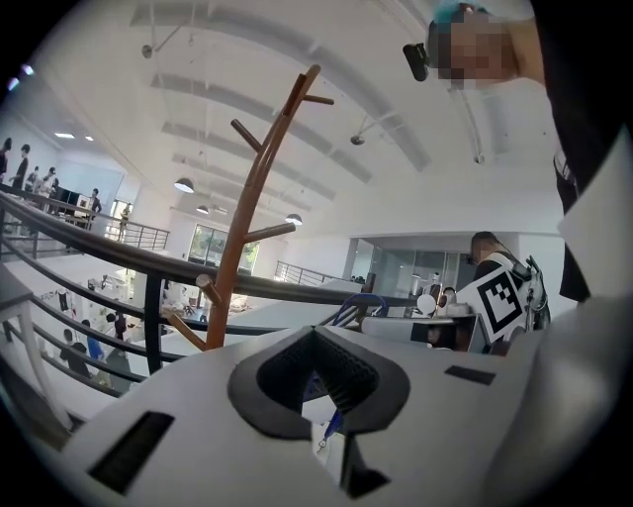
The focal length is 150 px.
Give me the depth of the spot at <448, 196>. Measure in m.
about 2.013 m
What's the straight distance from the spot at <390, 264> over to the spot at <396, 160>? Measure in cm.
about 319.9 cm
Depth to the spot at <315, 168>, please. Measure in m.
about 3.580 m
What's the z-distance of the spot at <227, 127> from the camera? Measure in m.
about 2.476 m
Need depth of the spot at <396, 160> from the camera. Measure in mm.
about 2581 mm
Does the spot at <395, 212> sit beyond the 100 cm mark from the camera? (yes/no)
yes
